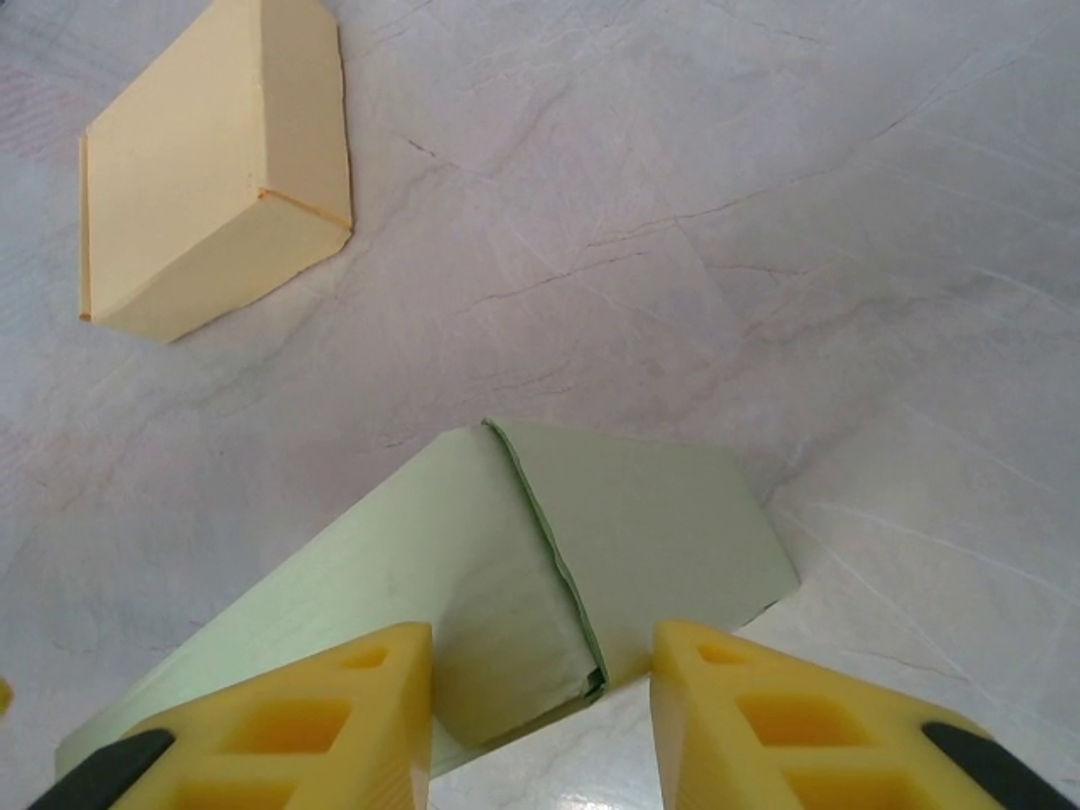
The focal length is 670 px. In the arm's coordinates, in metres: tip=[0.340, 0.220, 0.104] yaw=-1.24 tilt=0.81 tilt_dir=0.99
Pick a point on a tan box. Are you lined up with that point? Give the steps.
Tan box: at (215, 164)
Going straight down, the gripper lands at: (542, 657)
Offset right in the image ≈ -0.183 m
Offset up in the image ≈ 0.155 m
Image right, in the arm's axes = (cos(yaw), sin(yaw)) = (cos(-1.24), sin(-1.24)) = (0.325, -0.946)
Image up, in the arm's axes = (-sin(yaw), cos(yaw)) = (0.946, 0.325)
Move = offset right × image right + offset up × image up = -0.183 × (0.325, -0.946) + 0.155 × (0.946, 0.325) = (0.087, 0.223) m
Target = tip + move = (0.340, 0.220) + (0.087, 0.223) = (0.427, 0.443) m
Length of the move = √(0.087² + 0.223²) = 0.239 m
Lined up (within 0.02 m)? 0.239 ≥ 0.02, so no
